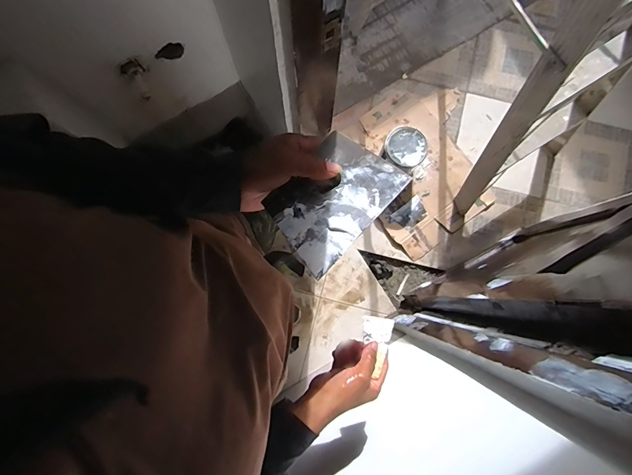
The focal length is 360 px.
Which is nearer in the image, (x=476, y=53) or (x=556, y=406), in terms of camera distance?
(x=556, y=406)

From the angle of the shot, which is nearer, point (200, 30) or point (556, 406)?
point (556, 406)

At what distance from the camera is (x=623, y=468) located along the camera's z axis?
326 mm

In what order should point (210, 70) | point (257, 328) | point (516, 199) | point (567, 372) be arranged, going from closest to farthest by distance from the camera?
point (257, 328) < point (567, 372) < point (210, 70) < point (516, 199)

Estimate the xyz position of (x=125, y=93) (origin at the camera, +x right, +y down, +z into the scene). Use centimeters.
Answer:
(-56.2, -42.5, 107.1)

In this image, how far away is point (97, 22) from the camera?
0.892 meters

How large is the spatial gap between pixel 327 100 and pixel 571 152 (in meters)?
1.470

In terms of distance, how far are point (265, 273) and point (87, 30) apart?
0.862m

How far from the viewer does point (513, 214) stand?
5.392 feet

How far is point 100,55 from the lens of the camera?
957 mm

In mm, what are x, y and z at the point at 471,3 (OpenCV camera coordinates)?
(807, -1212, 1884)

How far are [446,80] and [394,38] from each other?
338 mm

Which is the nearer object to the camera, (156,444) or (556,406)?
(156,444)

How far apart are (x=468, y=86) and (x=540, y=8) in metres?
0.612

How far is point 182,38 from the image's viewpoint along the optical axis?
104.4cm

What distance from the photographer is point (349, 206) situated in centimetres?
37.9

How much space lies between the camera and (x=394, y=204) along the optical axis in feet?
5.322

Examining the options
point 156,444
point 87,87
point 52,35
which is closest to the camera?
point 156,444

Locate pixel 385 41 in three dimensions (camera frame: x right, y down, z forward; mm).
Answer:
(346, -969, 1800)

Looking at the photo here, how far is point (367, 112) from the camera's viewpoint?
67.56 inches

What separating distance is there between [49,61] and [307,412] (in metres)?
1.015

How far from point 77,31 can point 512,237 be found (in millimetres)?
1645

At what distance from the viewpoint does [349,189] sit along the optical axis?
1.256 feet
